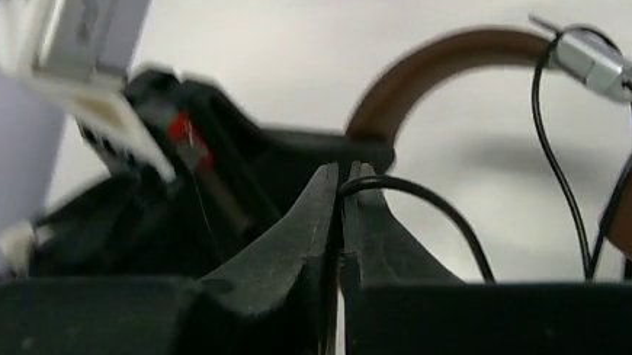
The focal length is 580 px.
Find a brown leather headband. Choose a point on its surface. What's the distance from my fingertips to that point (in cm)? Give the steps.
Where the fingertips would meet: pixel (347, 180), depth ≈ 14.9 cm
Brown leather headband: pixel (472, 50), depth ≈ 23.0 cm
Forward = object depth - fingertip depth = 23.0 - 14.9 = 8.1 cm
Right of the fingertips ≈ 4.7 cm
Down from the fingertips ≈ -4.2 cm
Distance = √(forward² + right² + down²) = √(8.1² + 4.7² + (-4.2)²) = 10.3 cm
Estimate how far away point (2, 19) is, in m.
0.153
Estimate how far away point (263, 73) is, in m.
0.467
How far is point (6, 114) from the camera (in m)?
0.636
